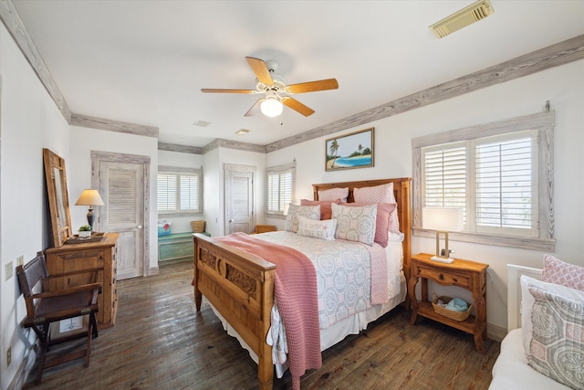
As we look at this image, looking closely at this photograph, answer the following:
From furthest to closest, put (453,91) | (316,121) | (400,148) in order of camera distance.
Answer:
(316,121), (400,148), (453,91)

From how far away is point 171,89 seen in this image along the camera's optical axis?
294 cm

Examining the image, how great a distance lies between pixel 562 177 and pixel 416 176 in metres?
1.24

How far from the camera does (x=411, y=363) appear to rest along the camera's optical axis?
6.82 ft

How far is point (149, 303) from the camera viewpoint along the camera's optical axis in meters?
3.24

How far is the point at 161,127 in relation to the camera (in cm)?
446

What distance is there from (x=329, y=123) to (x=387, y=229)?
2.28 meters

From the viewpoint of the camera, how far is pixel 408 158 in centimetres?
316

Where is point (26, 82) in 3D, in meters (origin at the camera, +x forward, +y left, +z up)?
(2.03, 2.27, 0.96)

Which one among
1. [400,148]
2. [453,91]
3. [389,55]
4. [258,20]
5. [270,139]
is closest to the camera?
[258,20]

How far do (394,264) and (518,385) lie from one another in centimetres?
173

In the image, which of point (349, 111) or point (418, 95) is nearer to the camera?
point (418, 95)

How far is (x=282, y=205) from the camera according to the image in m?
5.43

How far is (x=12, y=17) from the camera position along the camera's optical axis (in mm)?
1672

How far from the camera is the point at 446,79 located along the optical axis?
105 inches

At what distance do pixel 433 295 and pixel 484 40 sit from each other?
256cm

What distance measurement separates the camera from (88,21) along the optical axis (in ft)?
5.92

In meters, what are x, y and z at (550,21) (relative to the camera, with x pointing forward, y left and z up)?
(1.81, -1.98, 1.33)

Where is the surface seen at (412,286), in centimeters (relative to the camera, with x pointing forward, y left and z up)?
(272, -139, -105)

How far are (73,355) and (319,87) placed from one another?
3.24 m

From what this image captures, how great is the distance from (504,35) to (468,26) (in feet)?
1.25

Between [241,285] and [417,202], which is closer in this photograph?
[241,285]

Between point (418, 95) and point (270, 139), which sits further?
point (270, 139)
